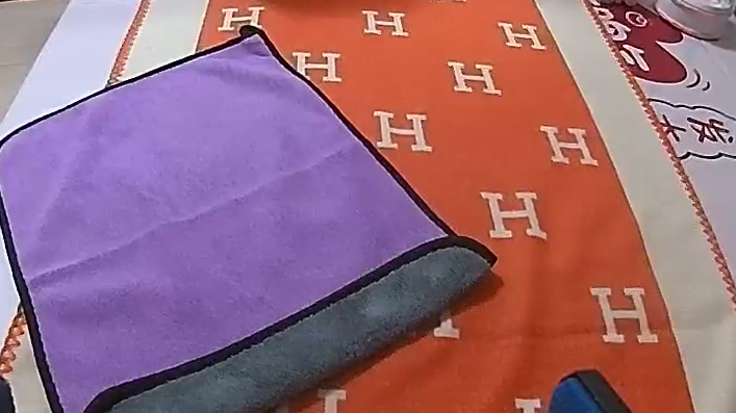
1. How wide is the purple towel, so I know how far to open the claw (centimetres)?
29 cm wide.
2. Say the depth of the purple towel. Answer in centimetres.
Approximately 45 cm.
